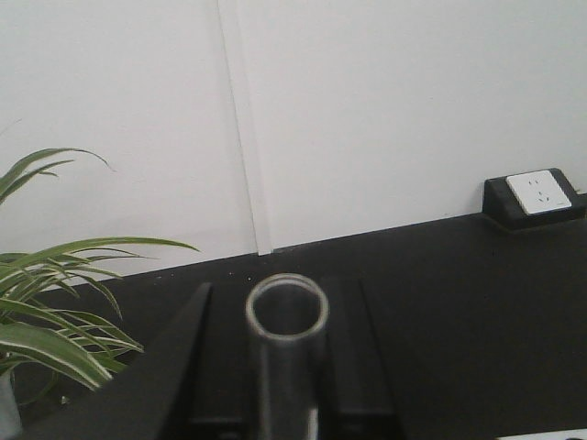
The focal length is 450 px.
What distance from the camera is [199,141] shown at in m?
0.758

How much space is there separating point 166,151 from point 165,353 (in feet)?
2.304

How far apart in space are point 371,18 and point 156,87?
0.357 meters

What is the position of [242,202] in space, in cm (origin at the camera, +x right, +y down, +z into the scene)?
(-7.4, 0.3, 81.2)

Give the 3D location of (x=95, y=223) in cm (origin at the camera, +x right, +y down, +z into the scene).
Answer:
(-32.3, 3.9, 78.3)

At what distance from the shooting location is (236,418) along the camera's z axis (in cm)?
7.4

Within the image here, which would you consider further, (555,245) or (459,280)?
(555,245)

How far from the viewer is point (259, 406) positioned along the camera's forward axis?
3.31 inches

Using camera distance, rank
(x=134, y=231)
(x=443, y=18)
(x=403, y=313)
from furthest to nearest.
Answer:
(x=134, y=231)
(x=443, y=18)
(x=403, y=313)

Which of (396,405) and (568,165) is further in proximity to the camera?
(568,165)

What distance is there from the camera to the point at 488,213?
0.876 meters

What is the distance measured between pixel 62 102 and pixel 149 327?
0.369 meters

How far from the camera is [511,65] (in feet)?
2.604

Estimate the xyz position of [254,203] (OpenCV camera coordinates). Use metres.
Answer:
(-0.053, 0.004, 0.813)

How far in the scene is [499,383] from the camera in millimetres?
514

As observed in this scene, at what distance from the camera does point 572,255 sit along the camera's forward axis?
0.726 metres

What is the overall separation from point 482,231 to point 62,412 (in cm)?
85.8

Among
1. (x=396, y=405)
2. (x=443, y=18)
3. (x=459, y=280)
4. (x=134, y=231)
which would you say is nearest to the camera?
(x=396, y=405)

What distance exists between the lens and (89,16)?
26.08 inches

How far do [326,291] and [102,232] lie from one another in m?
0.762

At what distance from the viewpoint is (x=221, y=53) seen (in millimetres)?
710

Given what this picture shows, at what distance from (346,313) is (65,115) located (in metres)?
0.723

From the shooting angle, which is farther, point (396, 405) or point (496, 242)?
point (496, 242)
